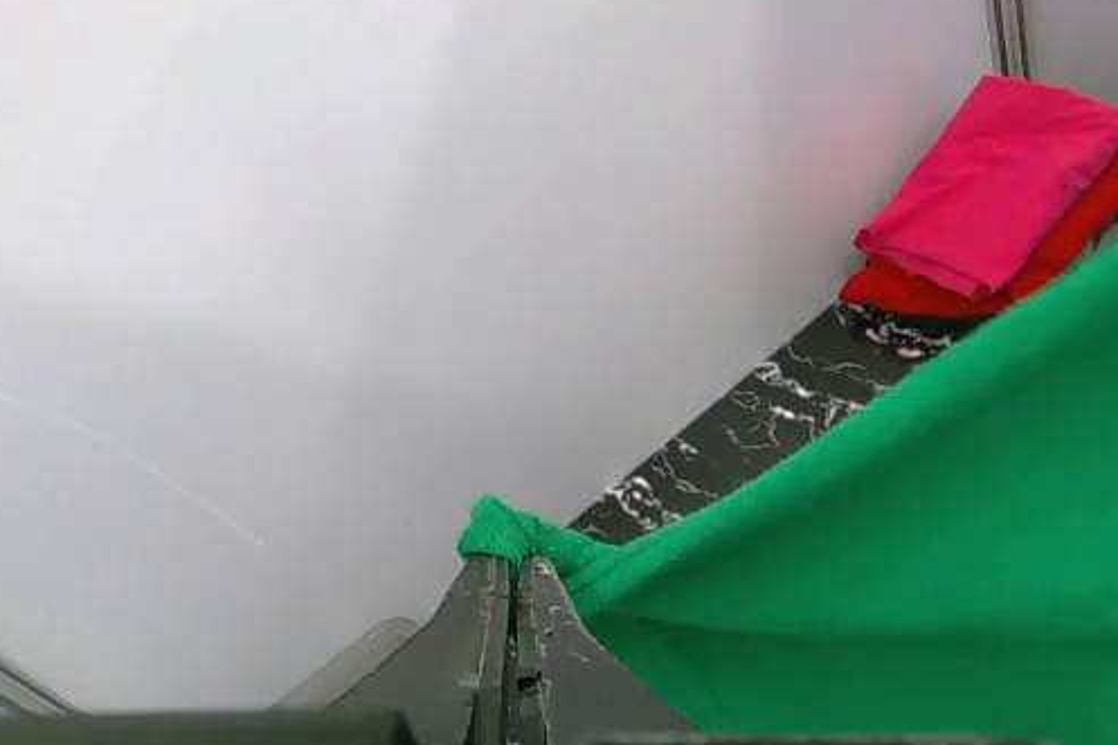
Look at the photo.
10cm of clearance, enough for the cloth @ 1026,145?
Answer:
No
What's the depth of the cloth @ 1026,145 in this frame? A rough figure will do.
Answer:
Maybe 85cm.
